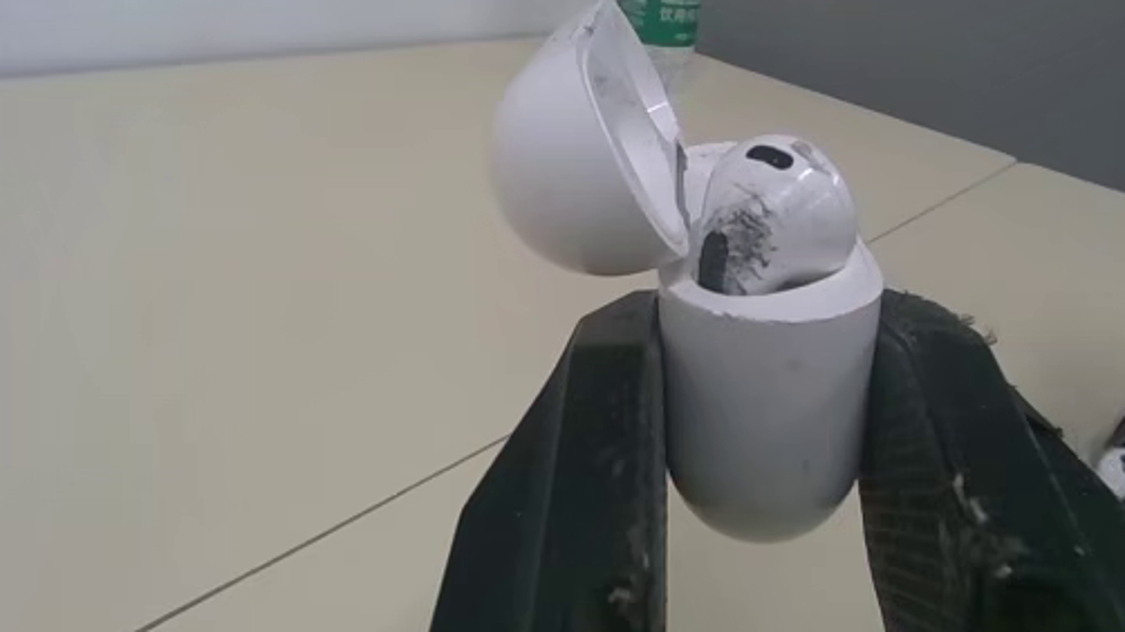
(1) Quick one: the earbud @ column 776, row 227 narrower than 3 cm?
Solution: Yes
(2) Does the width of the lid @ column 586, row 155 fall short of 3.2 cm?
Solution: Yes
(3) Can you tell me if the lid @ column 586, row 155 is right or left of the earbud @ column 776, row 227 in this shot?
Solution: Left
